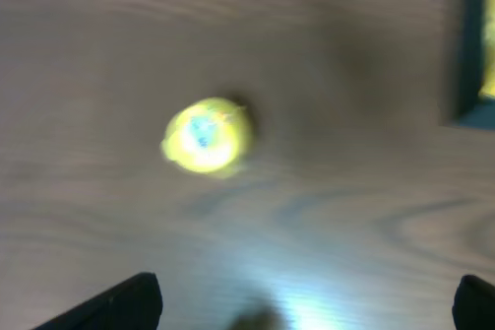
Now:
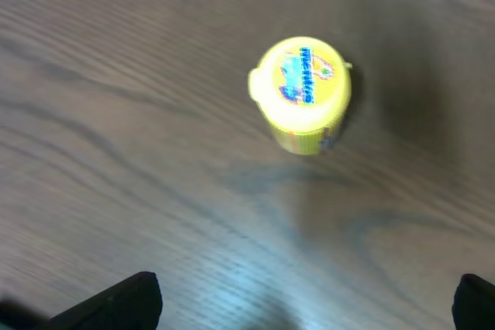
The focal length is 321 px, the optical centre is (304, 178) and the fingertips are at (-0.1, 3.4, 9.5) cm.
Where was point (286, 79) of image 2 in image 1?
[188, 140]
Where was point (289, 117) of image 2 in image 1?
[203, 163]
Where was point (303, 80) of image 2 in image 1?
[198, 138]
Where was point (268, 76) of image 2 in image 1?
[174, 142]
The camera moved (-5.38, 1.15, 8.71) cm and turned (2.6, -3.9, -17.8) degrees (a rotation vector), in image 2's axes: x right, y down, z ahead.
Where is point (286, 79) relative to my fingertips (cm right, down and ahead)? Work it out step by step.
Same point in image 1: (188, 140)
Lens distortion: small
With the camera's turn undone = (188, 140) rotated by (-2.6, 3.9, 17.8) degrees = (227, 126)
Parallax in x = 227 - 286 = -59 px
Pixels from centre = 227 - 304 = -77 px
Depth = (focal length * move right - pixels from centre * move ahead) / parallax = (321 * (-5.38) - (-77) * 8.71) / (-59) = (-1726.98 - (-670.67)) / (-59) = -1056.31 / (-59) = 17.9 cm
Right of the camera = (x - centre x) * depth / focal length = (286 - 304) * 17.9 / 321 = -1.0 cm
Down from the camera = (y - centre y) * depth / focal length = (79 - 178) * 17.9 / 321 = -5.5 cm
From the fingertips = (right, down, depth) - fingertips = (-1.0, -5.5, 17.9) - (-0.1, 3.4, 9.5) = (-0.9, -8.9, 8.4) cm
Between the fingers? no
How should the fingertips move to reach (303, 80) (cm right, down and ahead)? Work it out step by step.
Same point in image 1: (198, 138)
Lens distortion: small
With the camera's turn undone = (198, 138) rotated by (-2.6, 3.9, 17.8) degrees = (237, 127)
Parallax in x = 237 - 303 = -66 px
Pixels from centre = 237 - 304 = -67 px
Depth = (focal length * move right - pixels from centre * move ahead) / parallax = (321 * (-5.38) - (-67) * 8.71) / (-66) = (-1726.98 - (-583.57)) / (-66) = -1143.41 / (-66) = 17.3 cm
Right of the camera = (x - centre x) * depth / focal length = (303 - 304) * 17.3 / 321 = -0.1 cm
Down from the camera = (y - centre y) * depth / focal length = (80 - 178) * 17.3 / 321 = -5.3 cm
From the fingertips = (right, down, depth) - fingertips = (-0.1, -5.3, 17.3) - (-0.1, 3.4, 9.5) = (0.0, -8.7, 7.8) cm
Between the fingers? no
